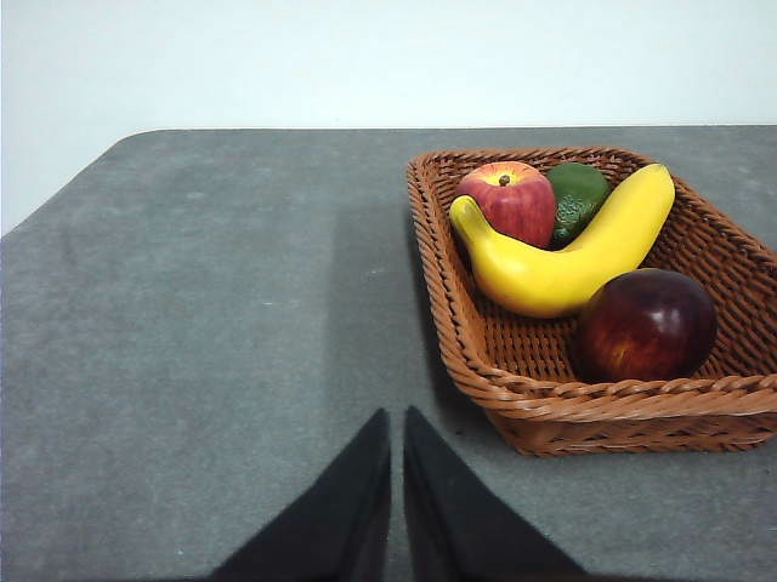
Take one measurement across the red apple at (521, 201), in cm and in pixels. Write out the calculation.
Physical span: about 6.4 cm
Endpoints: (462, 179), (555, 215)
Apparent span = sqrt((555 - 462)^2 + (215 - 179)^2) = 100 px
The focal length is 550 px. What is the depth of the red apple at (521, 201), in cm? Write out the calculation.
Distance from the camera = focal length * physical span / apparent span = 550 * 6.4 / 100 = 35.2 cm
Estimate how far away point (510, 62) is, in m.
0.665
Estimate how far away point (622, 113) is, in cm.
71.0
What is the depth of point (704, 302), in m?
0.259
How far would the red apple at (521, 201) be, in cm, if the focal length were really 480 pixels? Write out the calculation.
Distance from the camera = focal length * physical span / apparent span = 480 * 6.4 / 100 = 30.7 cm
